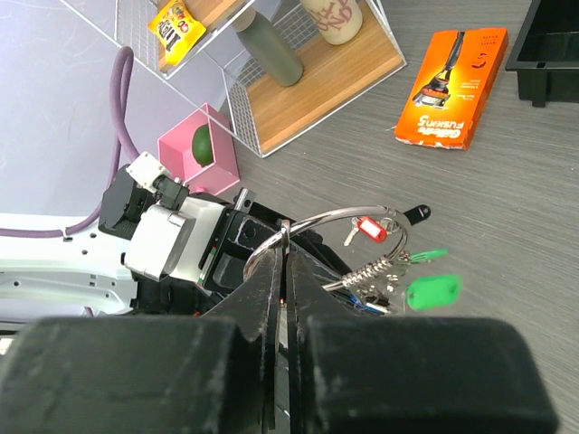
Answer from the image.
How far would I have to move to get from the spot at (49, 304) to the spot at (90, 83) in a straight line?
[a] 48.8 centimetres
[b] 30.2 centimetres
a
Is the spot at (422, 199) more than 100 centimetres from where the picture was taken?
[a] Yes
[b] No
b
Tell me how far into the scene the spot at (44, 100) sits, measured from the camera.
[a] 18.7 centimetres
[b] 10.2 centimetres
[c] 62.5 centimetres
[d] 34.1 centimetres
c
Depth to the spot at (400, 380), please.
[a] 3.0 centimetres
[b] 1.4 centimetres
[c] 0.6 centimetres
a
